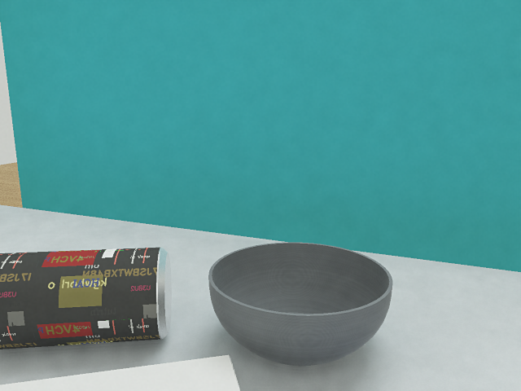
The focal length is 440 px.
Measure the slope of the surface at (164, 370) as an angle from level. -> ~0 degrees
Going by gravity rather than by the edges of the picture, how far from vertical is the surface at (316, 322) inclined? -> ~1 degree
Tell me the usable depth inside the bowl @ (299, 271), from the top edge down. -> ~2.0 inches
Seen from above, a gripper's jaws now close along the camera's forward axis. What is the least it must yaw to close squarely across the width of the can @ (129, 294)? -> ~7 degrees
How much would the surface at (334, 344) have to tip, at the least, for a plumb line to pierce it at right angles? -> ~72 degrees
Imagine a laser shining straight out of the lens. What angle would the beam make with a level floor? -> ~13 degrees
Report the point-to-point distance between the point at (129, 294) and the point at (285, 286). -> ~5.3 inches
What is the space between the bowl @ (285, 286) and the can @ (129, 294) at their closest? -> ~1.2 inches
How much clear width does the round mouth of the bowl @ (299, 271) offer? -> ~4.9 inches
